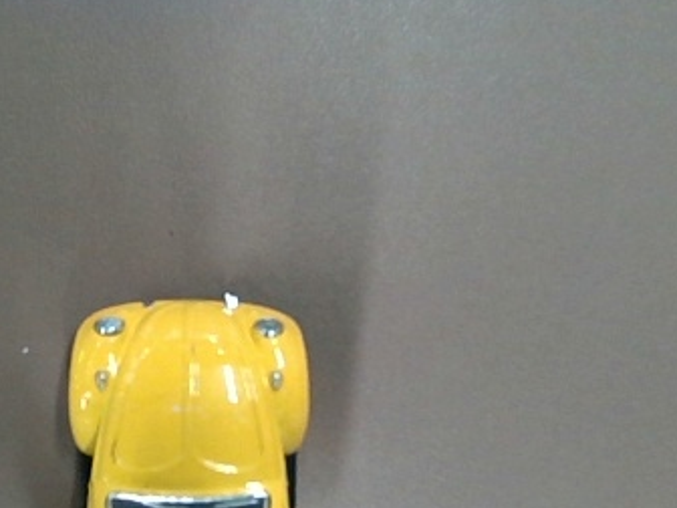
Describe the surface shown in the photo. A plain grayish-brown surface
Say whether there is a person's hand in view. No, there is no hand in view.
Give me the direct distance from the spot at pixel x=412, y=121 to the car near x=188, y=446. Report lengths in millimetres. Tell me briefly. The 3D distance between the spot at pixel x=412, y=121 and the car near x=188, y=446 comes to 84 mm.
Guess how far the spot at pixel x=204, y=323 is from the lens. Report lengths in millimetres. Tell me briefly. In camera coordinates, the spot at pixel x=204, y=323 has a depth of 144 mm.
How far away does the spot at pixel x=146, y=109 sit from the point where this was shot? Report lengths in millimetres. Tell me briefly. The depth of the spot at pixel x=146, y=109 is 162 mm.
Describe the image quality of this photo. The photo is slightly soft and grainy, with bright glare spots on the glossy object.
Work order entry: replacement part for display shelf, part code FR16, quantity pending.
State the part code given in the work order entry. The part code is FR16.
